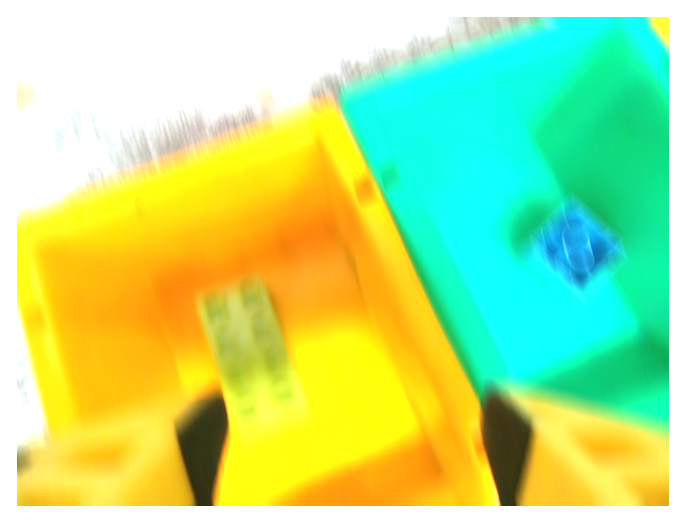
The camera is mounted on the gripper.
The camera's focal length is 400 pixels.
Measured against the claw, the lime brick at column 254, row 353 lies left.
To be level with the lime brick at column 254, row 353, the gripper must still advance 6.9 cm.
